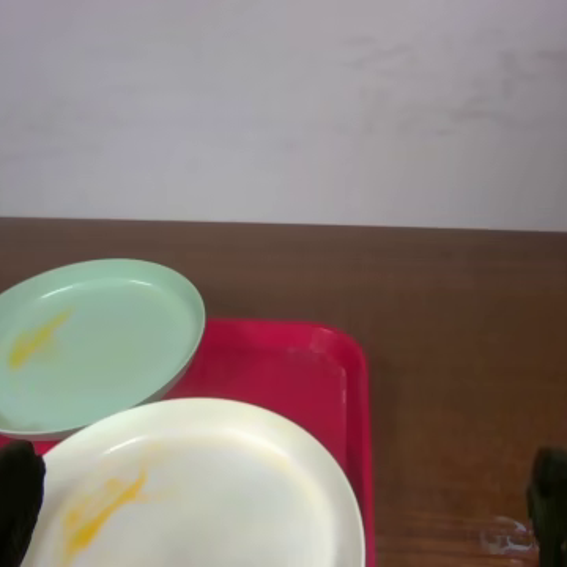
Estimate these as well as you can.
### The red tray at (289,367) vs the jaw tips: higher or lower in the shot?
higher

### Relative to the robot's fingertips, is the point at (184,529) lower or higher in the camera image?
lower

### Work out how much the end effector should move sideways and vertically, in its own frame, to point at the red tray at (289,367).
3 mm to the right and 151 mm down

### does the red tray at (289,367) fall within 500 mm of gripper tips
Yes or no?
yes

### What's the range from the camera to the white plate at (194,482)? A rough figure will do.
293 mm

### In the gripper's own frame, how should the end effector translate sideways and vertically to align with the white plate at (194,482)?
51 mm to the left and 156 mm down

